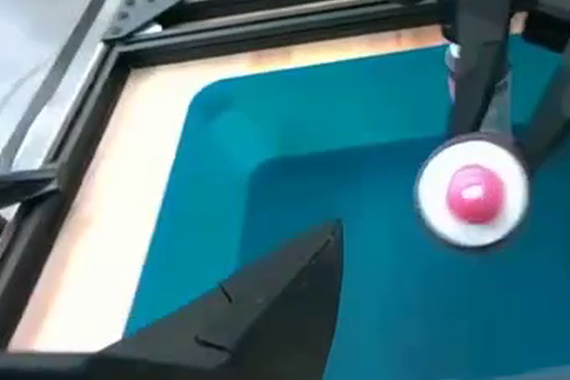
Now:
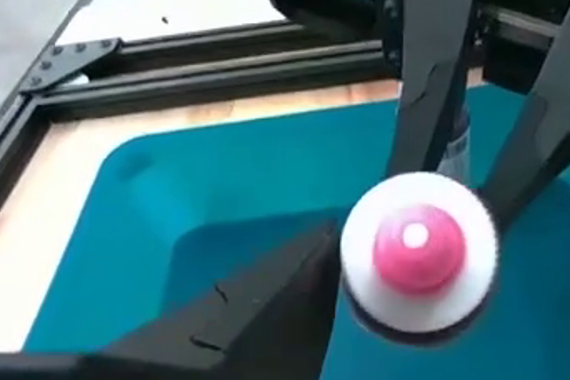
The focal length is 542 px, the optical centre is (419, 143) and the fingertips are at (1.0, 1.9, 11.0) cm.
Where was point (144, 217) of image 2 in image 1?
[225, 152]
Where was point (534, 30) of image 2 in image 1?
[564, 7]
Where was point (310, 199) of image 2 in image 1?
[369, 135]
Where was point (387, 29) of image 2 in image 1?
[443, 7]
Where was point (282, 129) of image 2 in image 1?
[342, 73]
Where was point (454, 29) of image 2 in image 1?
[498, 14]
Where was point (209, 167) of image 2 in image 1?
[280, 107]
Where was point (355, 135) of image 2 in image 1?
[408, 79]
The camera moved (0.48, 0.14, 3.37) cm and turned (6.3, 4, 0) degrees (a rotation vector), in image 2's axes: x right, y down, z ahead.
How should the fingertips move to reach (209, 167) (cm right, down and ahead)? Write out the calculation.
Same point in image 1: (280, 107)
Lens distortion: small
Corrected for the turn = (280, 107) rotated by (-6.3, -4, 0) degrees = (239, 167)
Disparity in x = 239 − 209 = 30 px
Pixels from centre = 239 − 419 = -180 px
Depth = (focal length × move right − pixels from centre × move ahead) / disparity = (542 × 0.48 − (-180) × 3.37) / 30 = (260.16 − (-606.6)) / 30 = 866.76 / 30 = 28.9 cm
Right of the camera = (x − centre x) × depth / focal length = (209 − 419) × 28.9 / 542 = -11.2 cm
Down from the camera = (y − centre y) × depth / focal length = (167 − 143) × 28.9 / 542 = 1.3 cm
Offset = (right, down, depth) − fingertips = (-11.2, 1.3, 28.9) − (1.0, 1.9, 11.0) = (-12.2, -0.6, 17.9) cm
Would the fingertips close on that exact spot? no
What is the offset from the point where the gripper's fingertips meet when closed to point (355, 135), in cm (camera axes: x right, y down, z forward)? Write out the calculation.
Same point in image 1: (408, 79)
Lens distortion: small
Corrected for the turn = (408, 79) rotated by (-6.3, -4, 0) degrees = (370, 139)
Disparity in x = 370 − 355 = 15 px
Pixels from centre = 370 − 419 = -49 px
Depth = (focal length × move right − pixels from centre × move ahead) / disparity = (542 × 0.48 − (-49) × 3.37) / 15 = (260.16 − (-165.13)) / 15 = 425.29 / 15 = 28.4 cm
Right of the camera = (x − centre x) × depth / focal length = (355 − 419) × 28.4 / 542 = -3.4 cm
Down from the camera = (y − centre y) × depth / focal length = (135 − 143) × 28.4 / 542 = -0.4 cm
Offset = (right, down, depth) − fingertips = (-3.4, -0.4, 28.4) − (1.0, 1.9, 11.0) = (-4.4, -2.3, 17.4) cm
Would the fingertips close on that exact spot? no
